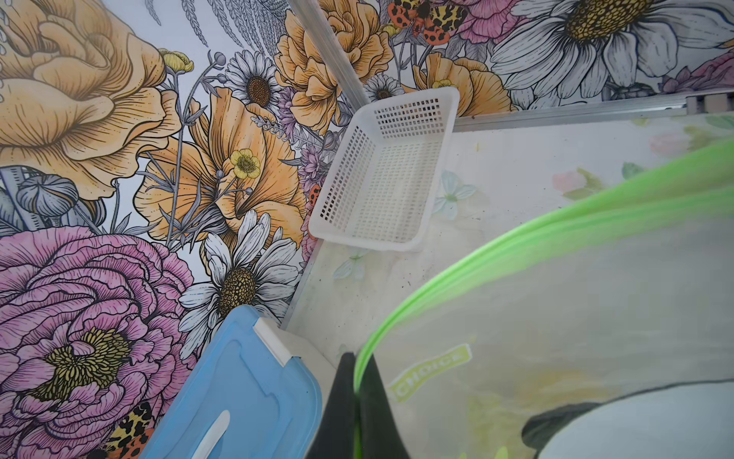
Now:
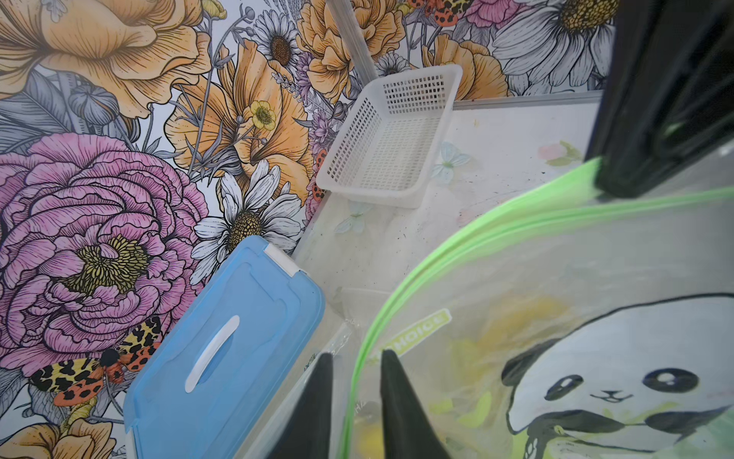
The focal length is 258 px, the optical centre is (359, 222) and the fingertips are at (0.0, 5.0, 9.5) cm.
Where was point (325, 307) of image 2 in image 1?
[321, 406]
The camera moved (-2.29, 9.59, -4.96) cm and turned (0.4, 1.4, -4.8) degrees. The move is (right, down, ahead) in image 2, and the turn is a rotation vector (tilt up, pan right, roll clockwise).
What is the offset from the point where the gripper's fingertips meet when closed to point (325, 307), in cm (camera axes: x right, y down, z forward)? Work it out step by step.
Same point in image 1: (321, 406)
Lens distortion: small
Corrected for the turn = (321, 406) rotated by (-0.4, -1.4, 4.8) degrees = (299, 405)
Disparity in y = 405 - 307 = 98 px
Pixels from centre = 405 - 222 = 183 px
Depth = (focal length * move down - pixels from centre * move ahead) / disparity = (258 * 9.59 - 183 * (-4.96)) / 98 = (2474.22 - (-907.68)) / 98 = 3381.9 / 98 = 34.5 cm
Right of the camera ≈ -4.6 cm
Down from the camera ≈ 10.7 cm
From the fingertips = (right, down, depth) - fingertips = (-4.6, 10.7, 34.5) - (0.0, 5.0, 9.5) = (-4.6, 5.7, 25.0) cm
Between the fingers? no
